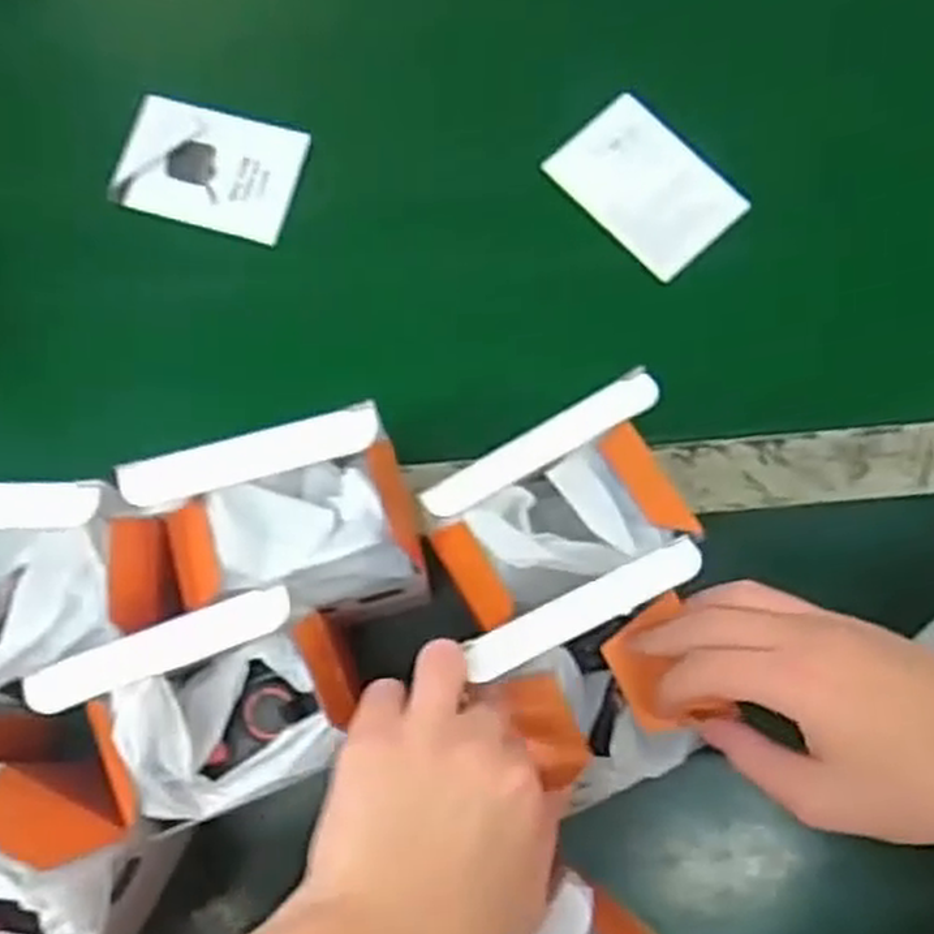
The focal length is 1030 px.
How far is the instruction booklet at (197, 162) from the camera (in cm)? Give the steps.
Opposite edges: (123, 146), (295, 192)
Actual size ≈ 10.3 cm
Size in the image = sqrt((295 - 123)^2 + (192 - 146)^2) = 178 px
Depth = focal length * actual size / size in the image = 1030 * 10.3 / 178 = 59.6 cm
